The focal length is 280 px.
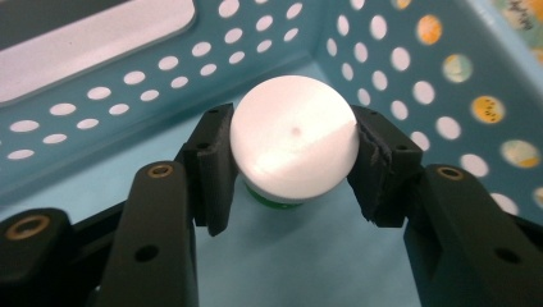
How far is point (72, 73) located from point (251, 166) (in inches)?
2.94

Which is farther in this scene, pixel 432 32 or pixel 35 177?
pixel 35 177

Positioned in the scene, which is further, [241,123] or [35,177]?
[35,177]

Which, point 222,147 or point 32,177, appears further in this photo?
point 32,177

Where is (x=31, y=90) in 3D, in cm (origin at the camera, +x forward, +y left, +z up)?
(9.5, 8.3, 2.2)

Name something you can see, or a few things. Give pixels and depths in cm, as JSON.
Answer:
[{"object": "white-capped bottle", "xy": [292, 143], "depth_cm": 7.8}]

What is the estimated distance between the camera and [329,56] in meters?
0.14

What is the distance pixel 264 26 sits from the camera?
0.12 metres

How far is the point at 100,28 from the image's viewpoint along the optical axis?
87 mm

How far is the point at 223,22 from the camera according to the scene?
0.11m

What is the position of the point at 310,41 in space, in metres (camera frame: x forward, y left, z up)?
(0.146, -0.021, 0.059)

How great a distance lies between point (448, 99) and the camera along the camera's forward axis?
0.09 metres

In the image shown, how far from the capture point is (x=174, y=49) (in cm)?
10.9

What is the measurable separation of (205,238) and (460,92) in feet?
0.39

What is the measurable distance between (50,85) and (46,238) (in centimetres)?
6.8

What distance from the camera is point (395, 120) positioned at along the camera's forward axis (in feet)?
0.39

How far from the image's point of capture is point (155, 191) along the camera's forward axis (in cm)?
6.7

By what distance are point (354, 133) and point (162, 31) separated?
76 millimetres
